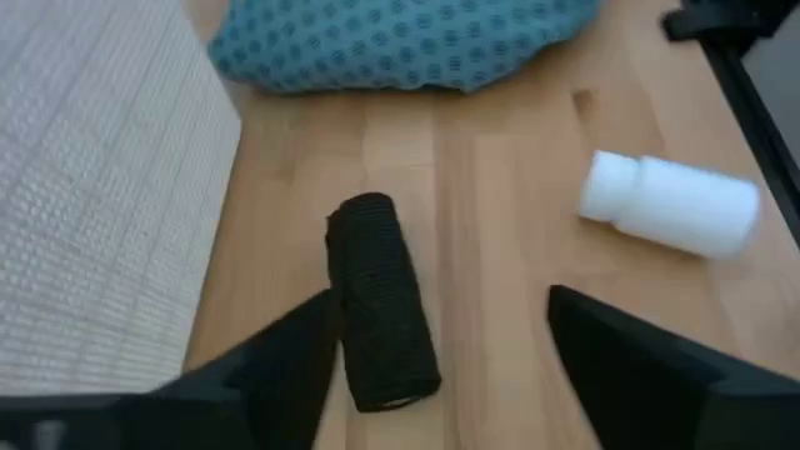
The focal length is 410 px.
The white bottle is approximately 3.8 cm in width.
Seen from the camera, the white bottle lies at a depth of 18.1 cm.
